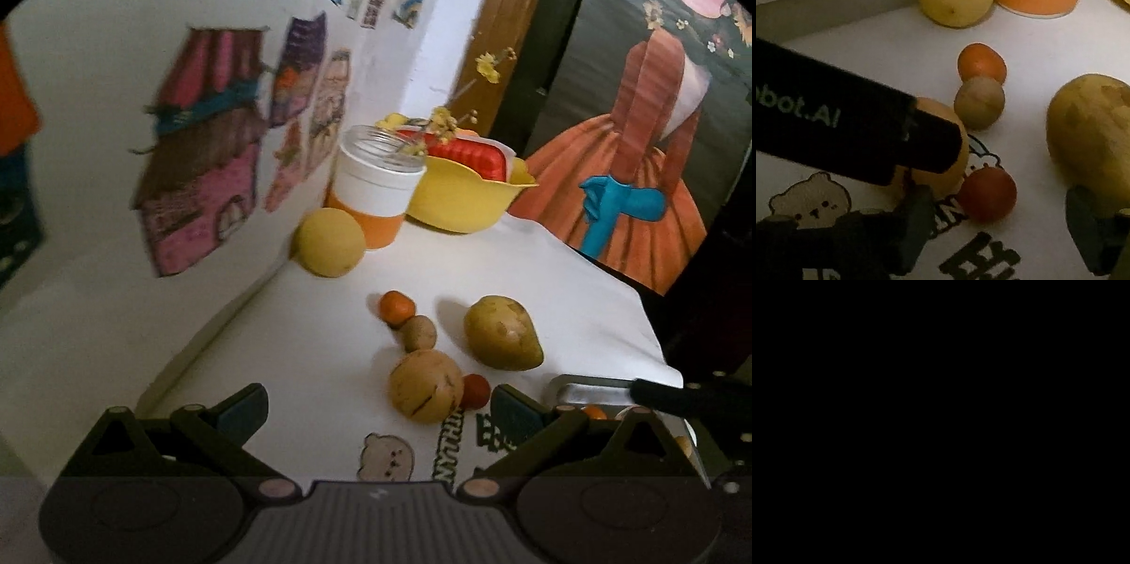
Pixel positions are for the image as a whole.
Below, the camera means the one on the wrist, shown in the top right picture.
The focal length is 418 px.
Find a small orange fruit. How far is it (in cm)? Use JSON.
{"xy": [982, 63], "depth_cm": 23.4}
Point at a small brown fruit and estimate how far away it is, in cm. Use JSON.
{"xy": [979, 104], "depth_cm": 21.2}
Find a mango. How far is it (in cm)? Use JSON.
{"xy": [1107, 142], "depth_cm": 17.1}
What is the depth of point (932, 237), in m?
0.171
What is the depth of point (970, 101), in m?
0.213
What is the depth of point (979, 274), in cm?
16.1
